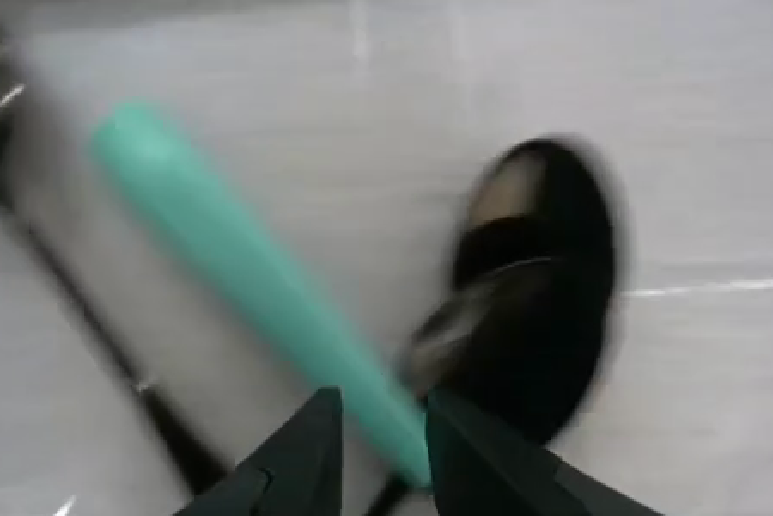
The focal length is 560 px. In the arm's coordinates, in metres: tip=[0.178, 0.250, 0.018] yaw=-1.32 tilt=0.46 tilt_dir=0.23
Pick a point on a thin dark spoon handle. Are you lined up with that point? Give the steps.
Thin dark spoon handle: pixel (200, 465)
Where the gripper would land: (382, 408)
Error right in the picture ≈ -0.043 m
Error up in the picture ≈ -0.014 m
Picture right, in the arm's axes = (cos(yaw), sin(yaw)) = (cos(-1.32), sin(-1.32)) = (0.248, -0.969)
Picture up, in the arm's axes = (-sin(yaw), cos(yaw)) = (0.969, 0.248)
Move = error right × picture right + error up × picture up = -0.043 × (0.248, -0.969) + (-0.014) × (0.969, 0.248) = (-0.024, 0.038) m
Goal = tip + move = (0.178, 0.250) + (-0.024, 0.038) = (0.154, 0.288) m
Distance to move = √((-0.024)² + 0.038²) = 0.045 m
Lined up (within 0.02 m)? 0.045 ≥ 0.02, so no
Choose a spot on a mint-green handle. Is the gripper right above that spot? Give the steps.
Mint-green handle: pixel (177, 195)
Where the gripper would land: (382, 408)
Error right in the picture ≈ -0.046 m
Error up in the picture ≈ 0.047 m
Picture right, in the arm's axes = (cos(yaw), sin(yaw)) = (cos(-1.32), sin(-1.32)) = (0.248, -0.969)
Picture up, in the arm's axes = (-sin(yaw), cos(yaw)) = (0.969, 0.248)
Move = error right × picture right + error up × picture up = -0.046 × (0.248, -0.969) + 0.047 × (0.969, 0.248) = (0.034, 0.056) m
Goal = tip + move = (0.178, 0.250) + (0.034, 0.056) = (0.212, 0.306) m
Distance to move = √(0.034² + 0.056²) = 0.066 m
Lined up (within 0.02 m)? 0.066 ≥ 0.02, so no
